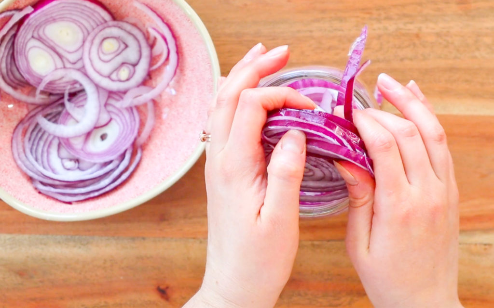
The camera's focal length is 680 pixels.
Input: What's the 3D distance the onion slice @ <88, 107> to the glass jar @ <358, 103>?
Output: 19.1 centimetres
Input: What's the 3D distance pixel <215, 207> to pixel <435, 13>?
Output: 21.0 centimetres
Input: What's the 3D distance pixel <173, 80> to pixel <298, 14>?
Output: 9.7 centimetres
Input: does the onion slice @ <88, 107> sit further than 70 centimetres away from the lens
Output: no
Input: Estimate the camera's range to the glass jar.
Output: 41.1 centimetres
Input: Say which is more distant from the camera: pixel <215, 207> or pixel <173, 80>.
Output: pixel <173, 80>
